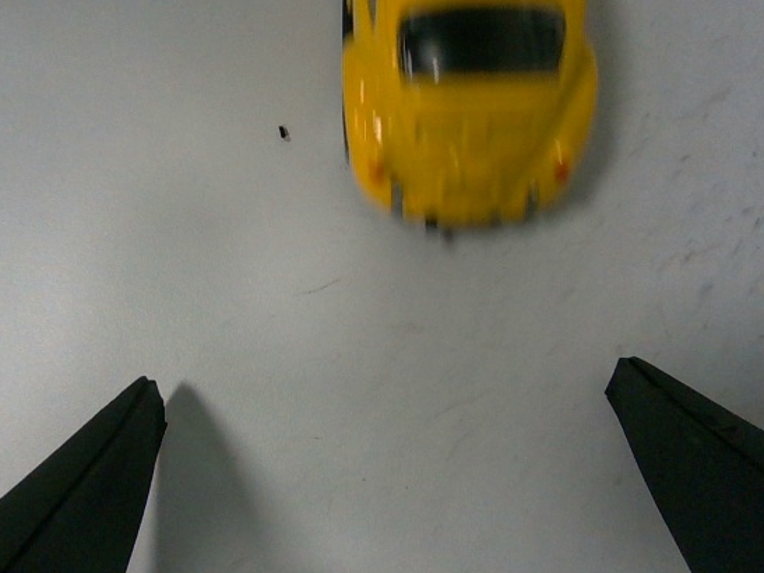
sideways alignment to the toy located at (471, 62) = 1.6cm to the right
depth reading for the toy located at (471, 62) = 8.6cm
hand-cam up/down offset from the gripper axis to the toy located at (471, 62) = 5.4cm up
